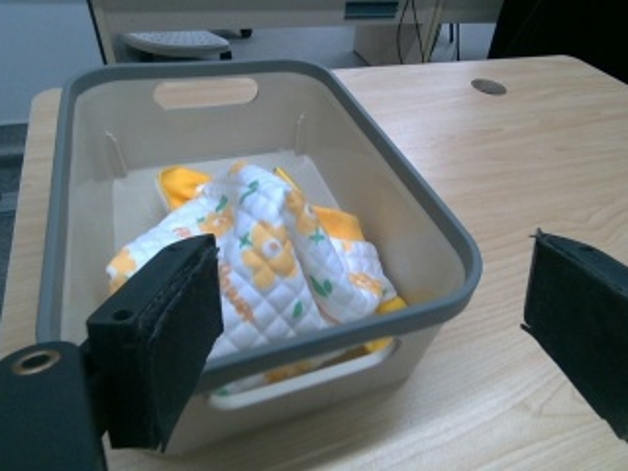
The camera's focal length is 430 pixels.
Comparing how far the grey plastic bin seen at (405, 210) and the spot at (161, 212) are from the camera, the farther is the spot at (161, 212).
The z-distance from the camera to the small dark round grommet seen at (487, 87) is 57.4 centimeters.
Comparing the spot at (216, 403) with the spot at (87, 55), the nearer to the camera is the spot at (216, 403).
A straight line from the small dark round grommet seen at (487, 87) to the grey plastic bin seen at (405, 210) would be 40.9 centimeters long.
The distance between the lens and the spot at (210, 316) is 9.3 centimeters.
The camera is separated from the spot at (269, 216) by 19.7 centimeters.
